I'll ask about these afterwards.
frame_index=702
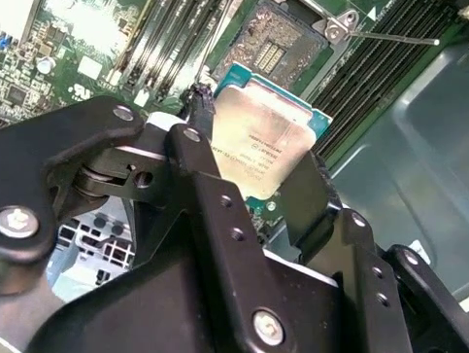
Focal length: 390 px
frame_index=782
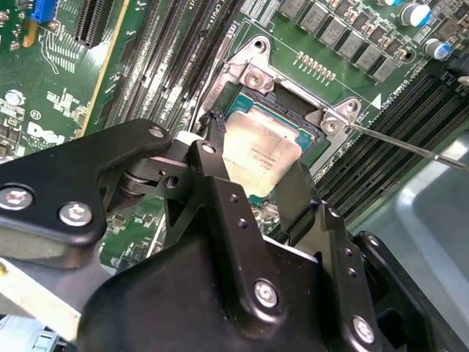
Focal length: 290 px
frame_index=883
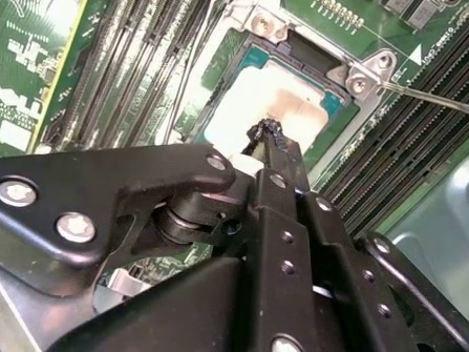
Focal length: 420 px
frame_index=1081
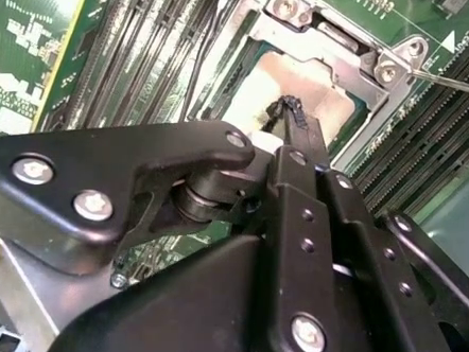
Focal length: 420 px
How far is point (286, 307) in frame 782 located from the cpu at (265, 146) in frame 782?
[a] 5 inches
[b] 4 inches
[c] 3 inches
[b] 4 inches
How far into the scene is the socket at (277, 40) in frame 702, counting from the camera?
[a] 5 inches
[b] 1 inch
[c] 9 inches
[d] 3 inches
[c] 9 inches
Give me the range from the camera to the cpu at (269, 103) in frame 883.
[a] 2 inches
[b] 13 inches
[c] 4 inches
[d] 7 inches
[d] 7 inches
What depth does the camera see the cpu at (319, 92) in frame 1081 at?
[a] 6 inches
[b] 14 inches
[a] 6 inches
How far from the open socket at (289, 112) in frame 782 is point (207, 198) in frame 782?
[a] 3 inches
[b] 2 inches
[a] 3 inches
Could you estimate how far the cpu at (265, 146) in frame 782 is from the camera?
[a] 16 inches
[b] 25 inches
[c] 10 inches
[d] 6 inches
[d] 6 inches
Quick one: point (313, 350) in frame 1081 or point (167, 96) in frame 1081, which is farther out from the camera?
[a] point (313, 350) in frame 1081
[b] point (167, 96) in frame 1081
[b] point (167, 96) in frame 1081
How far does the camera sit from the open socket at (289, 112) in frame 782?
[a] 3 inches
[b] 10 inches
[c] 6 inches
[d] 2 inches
[c] 6 inches
